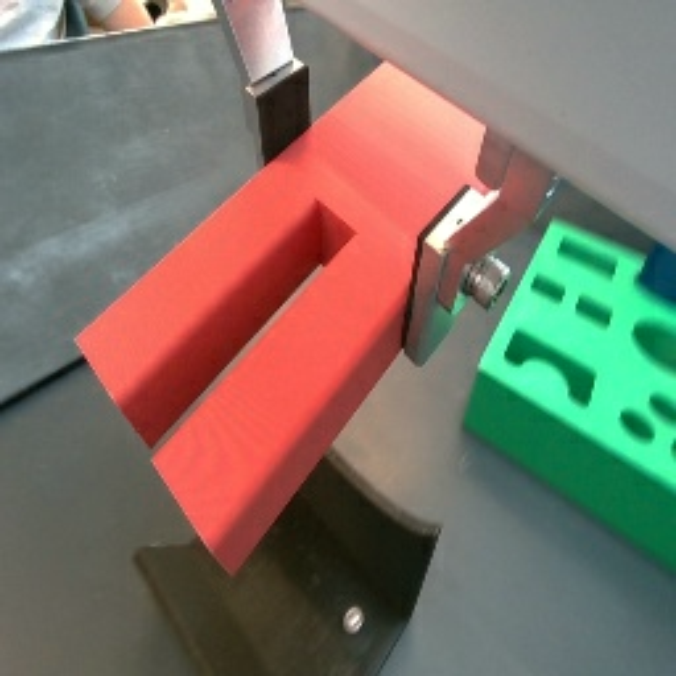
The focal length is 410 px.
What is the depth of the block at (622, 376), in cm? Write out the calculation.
Physical size ≈ 18.1 cm
Endpoints: (563, 492), (661, 302)
Size in the image = √((661 − 563)² + (492 − 302)²) = 214 px
Distance from the camera = focal length × physical size ÷ size in the image = 410 × 18.1 ÷ 214 = 34.7 cm
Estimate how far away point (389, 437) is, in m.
0.326
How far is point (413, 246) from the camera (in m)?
0.128
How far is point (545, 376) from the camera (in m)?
0.303
